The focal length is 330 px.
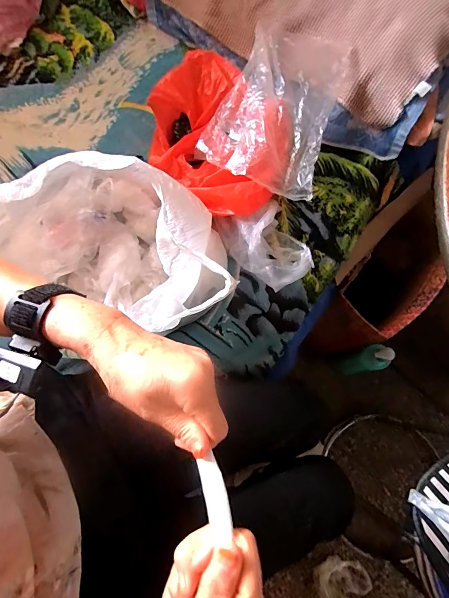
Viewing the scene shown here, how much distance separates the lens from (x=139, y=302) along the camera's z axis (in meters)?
0.502

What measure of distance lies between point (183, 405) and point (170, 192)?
29.9cm

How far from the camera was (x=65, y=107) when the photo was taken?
0.678 m

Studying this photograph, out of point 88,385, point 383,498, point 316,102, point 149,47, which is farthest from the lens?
point 383,498

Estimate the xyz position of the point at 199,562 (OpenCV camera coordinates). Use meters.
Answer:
(-0.017, 0.177, 0.219)

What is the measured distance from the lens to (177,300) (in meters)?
0.491

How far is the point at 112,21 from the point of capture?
69.7 centimetres

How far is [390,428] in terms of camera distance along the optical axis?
946mm

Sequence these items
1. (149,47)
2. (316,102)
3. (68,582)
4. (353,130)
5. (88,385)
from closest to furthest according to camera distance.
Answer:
1. (68,582)
2. (88,385)
3. (316,102)
4. (353,130)
5. (149,47)

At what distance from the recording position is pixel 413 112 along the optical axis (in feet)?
1.853

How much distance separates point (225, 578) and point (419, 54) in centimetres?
75.0

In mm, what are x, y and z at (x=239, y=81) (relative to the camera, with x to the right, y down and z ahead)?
(25, -372, 557)

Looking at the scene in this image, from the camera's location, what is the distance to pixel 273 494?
468 mm

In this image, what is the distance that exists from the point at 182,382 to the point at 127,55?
76.8 centimetres

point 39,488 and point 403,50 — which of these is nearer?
point 39,488

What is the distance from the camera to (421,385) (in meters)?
0.915

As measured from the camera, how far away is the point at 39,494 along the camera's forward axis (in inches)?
13.32

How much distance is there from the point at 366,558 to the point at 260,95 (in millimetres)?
1123

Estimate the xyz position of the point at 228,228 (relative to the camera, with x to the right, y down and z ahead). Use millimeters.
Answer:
(7, -129, 597)

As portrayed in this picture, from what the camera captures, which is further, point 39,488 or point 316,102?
point 316,102

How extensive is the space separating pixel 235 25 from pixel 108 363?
695mm

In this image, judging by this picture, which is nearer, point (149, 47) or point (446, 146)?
point (446, 146)

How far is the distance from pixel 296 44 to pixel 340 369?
31.64 inches
